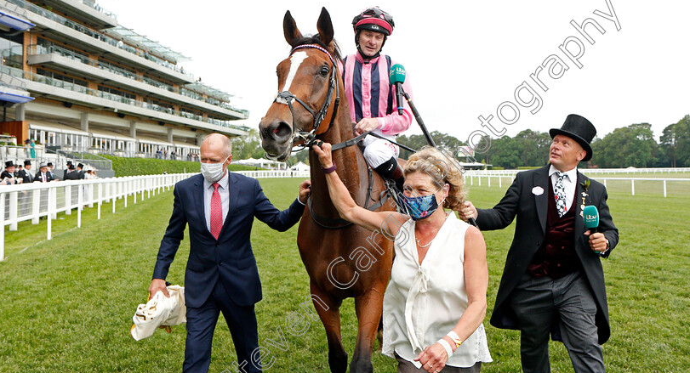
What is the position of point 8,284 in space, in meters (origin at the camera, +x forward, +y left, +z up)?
(5.60, 4.44, -1.29)

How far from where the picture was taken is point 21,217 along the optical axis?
8.40 m

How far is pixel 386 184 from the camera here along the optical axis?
3152 millimetres

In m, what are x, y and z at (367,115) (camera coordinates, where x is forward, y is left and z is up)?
(3.18, -0.17, 0.53)

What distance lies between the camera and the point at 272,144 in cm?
208

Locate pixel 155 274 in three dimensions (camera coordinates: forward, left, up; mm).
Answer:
(2703, 1206, -562)

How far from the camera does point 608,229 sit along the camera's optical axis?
9.08ft

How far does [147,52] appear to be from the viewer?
5149 centimetres

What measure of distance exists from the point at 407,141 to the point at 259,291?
8.56 ft

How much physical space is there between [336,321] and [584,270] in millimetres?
1608

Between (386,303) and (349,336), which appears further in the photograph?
(349,336)

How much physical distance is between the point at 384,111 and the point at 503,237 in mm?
6979

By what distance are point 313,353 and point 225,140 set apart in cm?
217

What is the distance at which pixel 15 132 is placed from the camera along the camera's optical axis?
98.9ft

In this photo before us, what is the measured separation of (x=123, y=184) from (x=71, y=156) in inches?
533

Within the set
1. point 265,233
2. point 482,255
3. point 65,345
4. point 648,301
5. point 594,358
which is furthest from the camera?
point 265,233

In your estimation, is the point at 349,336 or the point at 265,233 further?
the point at 265,233

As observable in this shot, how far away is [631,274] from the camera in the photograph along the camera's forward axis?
618 cm

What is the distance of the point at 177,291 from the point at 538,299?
2367 millimetres

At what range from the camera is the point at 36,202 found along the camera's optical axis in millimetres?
8966

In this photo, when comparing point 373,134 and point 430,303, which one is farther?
point 373,134

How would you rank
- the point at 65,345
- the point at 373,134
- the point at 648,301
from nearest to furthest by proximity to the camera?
1. the point at 373,134
2. the point at 65,345
3. the point at 648,301

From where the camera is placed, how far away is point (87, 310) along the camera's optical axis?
4.77 m
